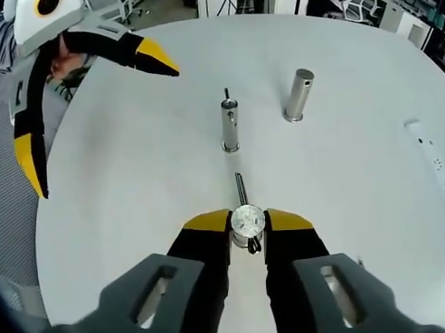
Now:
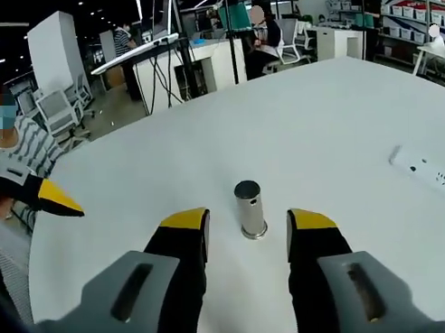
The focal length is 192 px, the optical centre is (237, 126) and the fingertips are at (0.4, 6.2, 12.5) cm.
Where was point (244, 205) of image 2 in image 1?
[298, 84]
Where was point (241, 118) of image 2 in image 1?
[300, 40]
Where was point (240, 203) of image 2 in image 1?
[295, 81]
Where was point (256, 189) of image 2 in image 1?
[311, 76]
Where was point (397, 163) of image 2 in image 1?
[410, 129]
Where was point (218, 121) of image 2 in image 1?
[280, 35]
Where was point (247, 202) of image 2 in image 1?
[302, 82]
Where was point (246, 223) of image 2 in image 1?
[290, 105]
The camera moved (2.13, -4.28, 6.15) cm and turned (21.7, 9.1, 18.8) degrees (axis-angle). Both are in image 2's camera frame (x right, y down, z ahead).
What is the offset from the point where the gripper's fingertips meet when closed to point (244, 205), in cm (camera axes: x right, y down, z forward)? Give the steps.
In image 1: (298, 84)
Lens distortion: too large to triangulate
Depth by eye: about 13.5 cm
Right of the camera: about 0.5 cm
Down from the camera: about 5.9 cm
Offset = (right, down, depth) - fingertips = (0.5, 5.9, 13.5) - (0.4, 6.2, 12.5) = (0.1, -0.3, 1.0) cm
Between the fingers? maybe
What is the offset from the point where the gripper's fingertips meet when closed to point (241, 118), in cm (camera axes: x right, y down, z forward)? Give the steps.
In image 1: (300, 40)
Lens distortion: too large to triangulate
Depth by eye: about 36.8 cm
Right of the camera: about 0.6 cm
Down from the camera: about -1.5 cm
Offset = (right, down, depth) - fingertips = (0.6, -1.5, 36.8) - (0.4, 6.2, 12.5) = (0.2, -7.7, 24.3) cm
Between the fingers? no
